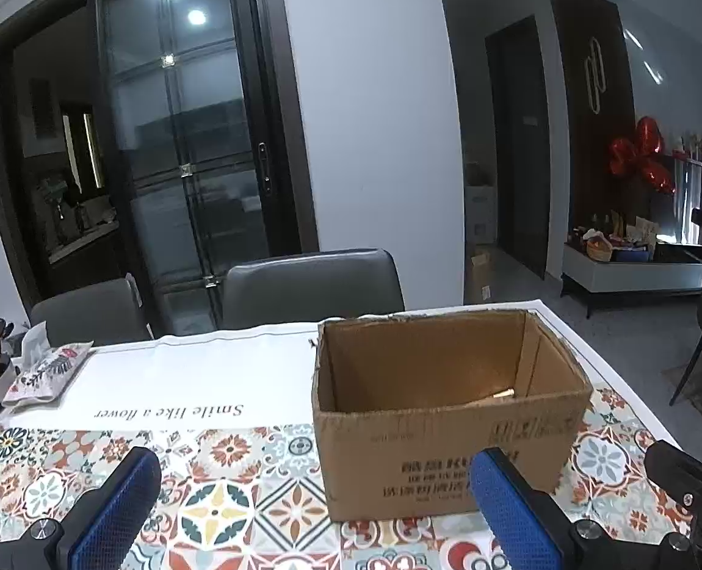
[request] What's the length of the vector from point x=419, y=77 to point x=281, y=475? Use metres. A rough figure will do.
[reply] 1.4
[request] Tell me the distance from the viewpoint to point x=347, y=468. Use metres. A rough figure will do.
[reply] 0.3
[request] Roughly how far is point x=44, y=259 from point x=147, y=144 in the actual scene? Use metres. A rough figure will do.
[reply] 0.9
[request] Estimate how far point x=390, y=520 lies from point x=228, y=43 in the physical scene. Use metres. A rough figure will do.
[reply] 1.6
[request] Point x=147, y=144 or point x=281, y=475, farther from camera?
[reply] point x=147, y=144
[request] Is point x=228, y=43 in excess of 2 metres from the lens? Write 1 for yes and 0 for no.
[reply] 0
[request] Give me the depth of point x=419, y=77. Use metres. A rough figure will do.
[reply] 1.3
